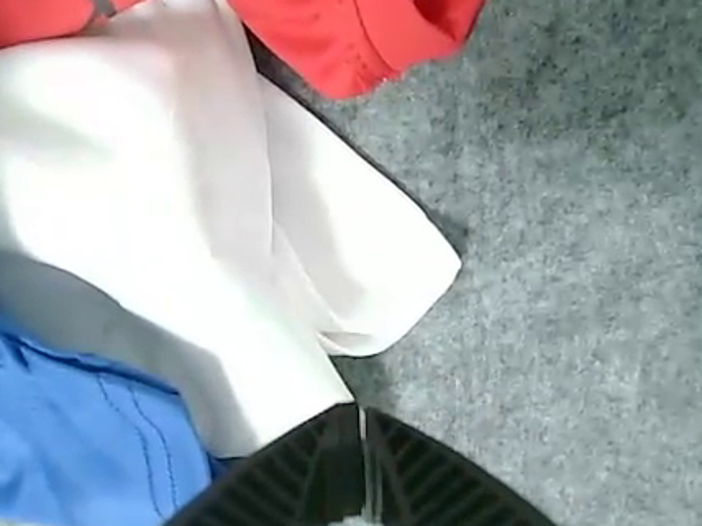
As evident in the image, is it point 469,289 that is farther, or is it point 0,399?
point 469,289

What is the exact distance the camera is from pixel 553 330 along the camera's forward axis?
8.28 inches

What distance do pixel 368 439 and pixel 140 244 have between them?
7.0 cm

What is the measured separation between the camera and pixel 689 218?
0.649 ft

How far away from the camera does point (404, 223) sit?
20.7 centimetres

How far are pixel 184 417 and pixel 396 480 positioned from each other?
72 millimetres

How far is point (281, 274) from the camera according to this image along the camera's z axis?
209 millimetres

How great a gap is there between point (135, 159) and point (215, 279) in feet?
0.099

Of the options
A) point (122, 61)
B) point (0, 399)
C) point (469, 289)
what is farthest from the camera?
point (469, 289)

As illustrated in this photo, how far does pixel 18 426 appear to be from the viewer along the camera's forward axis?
201mm

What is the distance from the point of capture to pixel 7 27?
0.171 metres

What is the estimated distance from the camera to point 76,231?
0.160 metres

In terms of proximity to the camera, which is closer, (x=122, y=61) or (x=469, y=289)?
(x=122, y=61)

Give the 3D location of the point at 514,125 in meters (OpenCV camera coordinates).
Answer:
(0.044, -0.037, 0.200)

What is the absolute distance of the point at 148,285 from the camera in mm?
164

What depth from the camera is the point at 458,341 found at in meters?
0.216

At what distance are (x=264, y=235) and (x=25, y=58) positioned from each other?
0.069 metres

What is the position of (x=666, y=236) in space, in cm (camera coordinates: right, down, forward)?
(8.7, -0.7, 20.0)

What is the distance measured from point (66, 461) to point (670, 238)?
17.3cm

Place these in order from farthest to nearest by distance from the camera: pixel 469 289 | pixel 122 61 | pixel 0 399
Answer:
1. pixel 469 289
2. pixel 0 399
3. pixel 122 61

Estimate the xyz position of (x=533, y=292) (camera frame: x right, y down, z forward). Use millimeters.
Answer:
(52, 8, 209)

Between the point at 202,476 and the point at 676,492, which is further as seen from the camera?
the point at 676,492

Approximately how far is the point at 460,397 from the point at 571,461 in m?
0.039
